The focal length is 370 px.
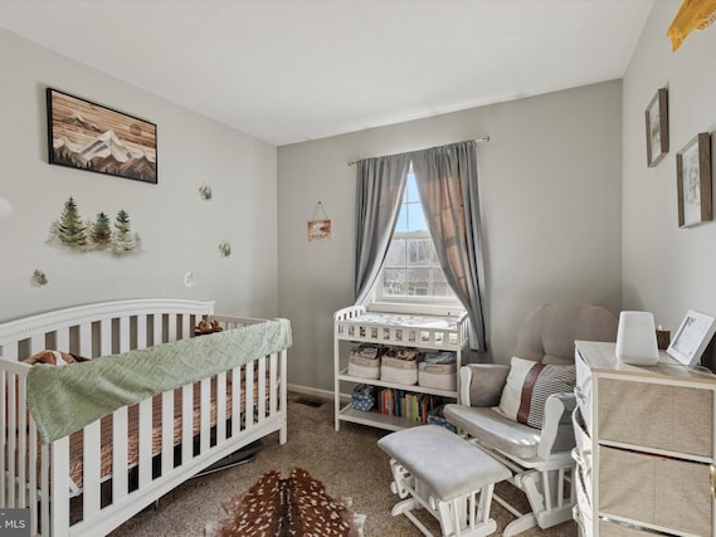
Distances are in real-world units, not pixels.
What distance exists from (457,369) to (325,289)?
1.41 meters

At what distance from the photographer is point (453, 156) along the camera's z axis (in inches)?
108

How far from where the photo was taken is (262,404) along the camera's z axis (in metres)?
2.34

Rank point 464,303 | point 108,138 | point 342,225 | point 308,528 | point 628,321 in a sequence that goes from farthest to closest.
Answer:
point 342,225 > point 464,303 > point 108,138 > point 308,528 > point 628,321

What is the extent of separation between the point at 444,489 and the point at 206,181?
2.59 meters

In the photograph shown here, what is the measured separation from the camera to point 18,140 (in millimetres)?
1813

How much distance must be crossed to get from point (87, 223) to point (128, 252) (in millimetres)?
294

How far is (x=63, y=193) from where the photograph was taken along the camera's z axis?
1995 millimetres

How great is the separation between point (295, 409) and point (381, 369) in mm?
973

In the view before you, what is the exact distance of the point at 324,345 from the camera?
3378 millimetres

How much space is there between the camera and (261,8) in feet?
5.33

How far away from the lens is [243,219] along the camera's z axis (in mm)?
3196

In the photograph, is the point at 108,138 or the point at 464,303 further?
the point at 464,303

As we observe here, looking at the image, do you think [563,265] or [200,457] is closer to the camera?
[200,457]

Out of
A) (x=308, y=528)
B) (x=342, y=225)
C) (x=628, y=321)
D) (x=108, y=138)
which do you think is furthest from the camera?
(x=342, y=225)

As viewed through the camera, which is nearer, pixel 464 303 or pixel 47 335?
pixel 47 335

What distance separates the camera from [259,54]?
199 centimetres

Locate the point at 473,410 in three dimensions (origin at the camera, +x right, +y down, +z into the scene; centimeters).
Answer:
(66, 81, 213)

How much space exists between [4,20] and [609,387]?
296cm

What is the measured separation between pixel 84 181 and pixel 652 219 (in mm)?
2987

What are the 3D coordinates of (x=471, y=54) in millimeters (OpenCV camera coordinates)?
(619, -1176, 2045)

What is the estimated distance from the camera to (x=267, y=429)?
2.38 metres

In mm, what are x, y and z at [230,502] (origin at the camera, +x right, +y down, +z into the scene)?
(-663, 1216, 1893)
